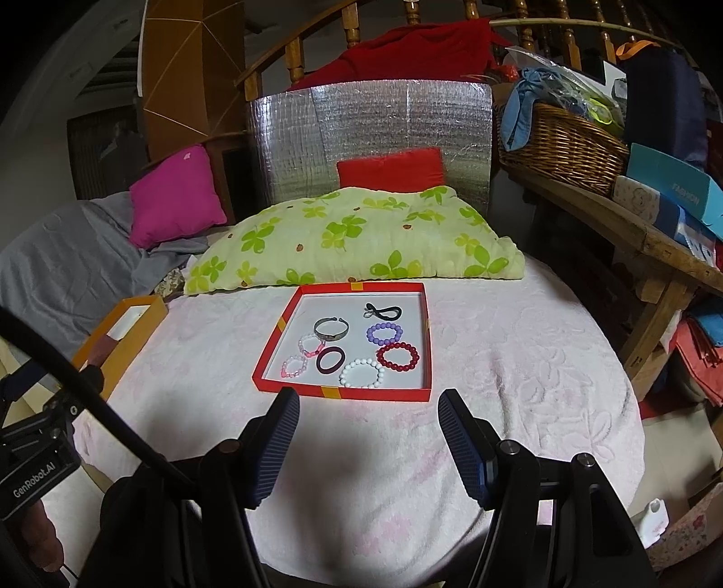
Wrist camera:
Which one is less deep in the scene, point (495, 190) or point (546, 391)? point (546, 391)
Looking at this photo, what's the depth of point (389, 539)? 23.9 centimetres
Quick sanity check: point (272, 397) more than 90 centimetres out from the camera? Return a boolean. false
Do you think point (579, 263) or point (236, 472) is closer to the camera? point (236, 472)
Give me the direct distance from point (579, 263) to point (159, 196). 155.7 centimetres
